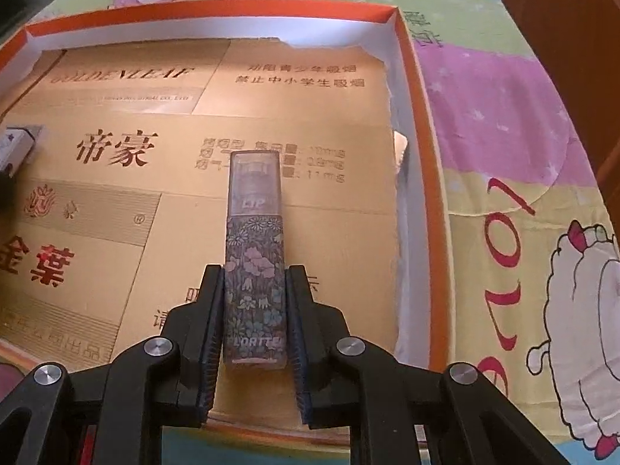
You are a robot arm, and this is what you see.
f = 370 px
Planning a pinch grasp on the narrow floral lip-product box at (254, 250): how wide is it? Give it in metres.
0.020m
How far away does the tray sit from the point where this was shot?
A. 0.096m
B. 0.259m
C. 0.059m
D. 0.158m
D. 0.158m
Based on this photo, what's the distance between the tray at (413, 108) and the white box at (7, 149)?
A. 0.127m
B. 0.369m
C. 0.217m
C. 0.217m
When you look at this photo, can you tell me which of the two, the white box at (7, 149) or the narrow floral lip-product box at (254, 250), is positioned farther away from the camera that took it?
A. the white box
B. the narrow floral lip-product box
A. the white box
